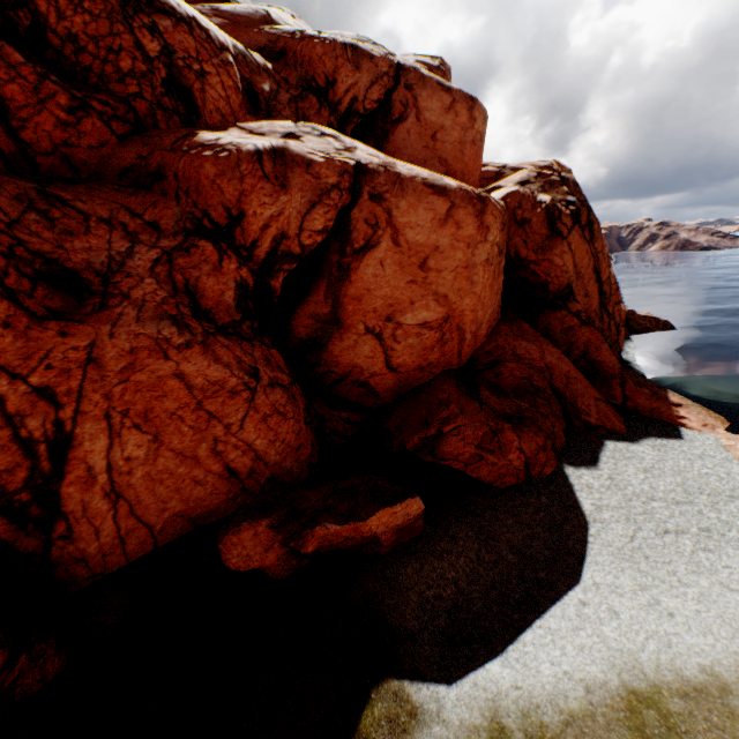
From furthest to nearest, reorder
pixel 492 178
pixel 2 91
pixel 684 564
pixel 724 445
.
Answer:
pixel 492 178 → pixel 724 445 → pixel 2 91 → pixel 684 564

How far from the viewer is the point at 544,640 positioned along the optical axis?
32.4ft

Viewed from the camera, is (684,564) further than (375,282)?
No

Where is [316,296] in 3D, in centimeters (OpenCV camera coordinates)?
(-237, -331, 1667)

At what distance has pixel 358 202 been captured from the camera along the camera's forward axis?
16.0 meters

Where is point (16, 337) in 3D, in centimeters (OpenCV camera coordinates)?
(-918, -83, 962)

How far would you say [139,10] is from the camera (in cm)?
1480

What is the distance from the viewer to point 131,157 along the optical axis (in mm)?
14523

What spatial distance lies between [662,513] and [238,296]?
58.6 ft

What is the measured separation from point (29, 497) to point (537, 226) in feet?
89.5

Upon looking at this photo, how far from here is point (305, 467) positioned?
14375 millimetres

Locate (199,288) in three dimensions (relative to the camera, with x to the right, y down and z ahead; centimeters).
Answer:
(-615, -294, 1334)

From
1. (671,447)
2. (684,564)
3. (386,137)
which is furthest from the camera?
(386,137)

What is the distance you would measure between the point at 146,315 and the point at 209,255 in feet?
11.2

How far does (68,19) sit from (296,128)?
28.8 ft

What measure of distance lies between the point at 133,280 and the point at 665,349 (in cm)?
4095

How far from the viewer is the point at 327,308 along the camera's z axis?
16844 mm

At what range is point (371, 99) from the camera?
24.8 metres

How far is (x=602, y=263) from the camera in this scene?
27.5 metres

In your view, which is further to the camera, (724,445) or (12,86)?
(724,445)

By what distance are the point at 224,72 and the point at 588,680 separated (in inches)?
1045

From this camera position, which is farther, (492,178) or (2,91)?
(492,178)

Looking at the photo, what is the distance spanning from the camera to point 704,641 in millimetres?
9617
